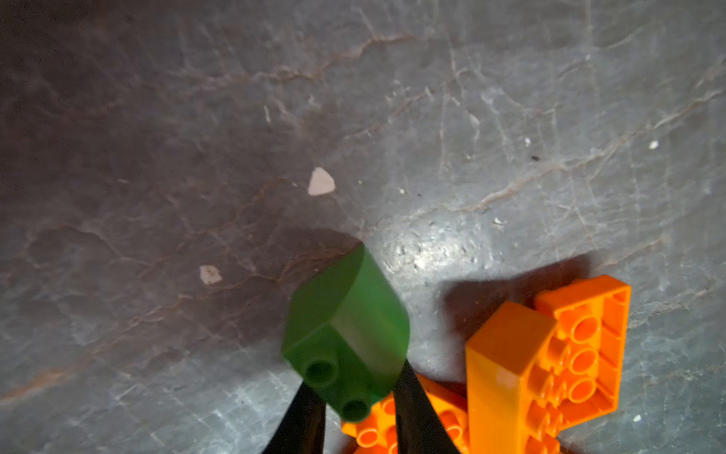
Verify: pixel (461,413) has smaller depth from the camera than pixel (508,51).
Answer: No.
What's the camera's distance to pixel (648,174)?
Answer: 100 millimetres.
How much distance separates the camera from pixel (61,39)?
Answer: 65 millimetres.
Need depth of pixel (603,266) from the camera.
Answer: 111 millimetres.
